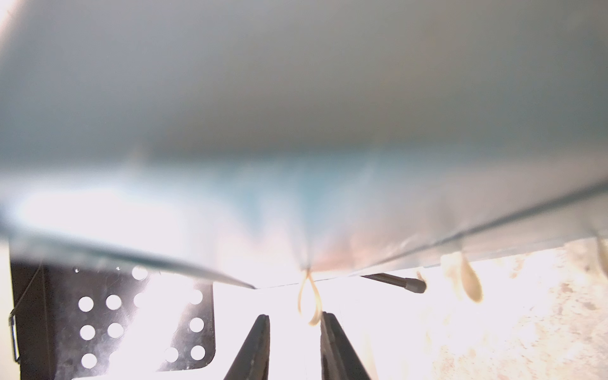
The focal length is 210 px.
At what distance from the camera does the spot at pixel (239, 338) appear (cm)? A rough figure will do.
62 cm.
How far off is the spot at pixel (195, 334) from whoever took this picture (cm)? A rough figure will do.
36 cm.
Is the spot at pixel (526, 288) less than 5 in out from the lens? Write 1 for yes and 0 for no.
0
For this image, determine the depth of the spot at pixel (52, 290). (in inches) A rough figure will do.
14 in.
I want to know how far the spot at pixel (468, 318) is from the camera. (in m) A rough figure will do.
0.24 m.
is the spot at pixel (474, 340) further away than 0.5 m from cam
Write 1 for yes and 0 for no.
0
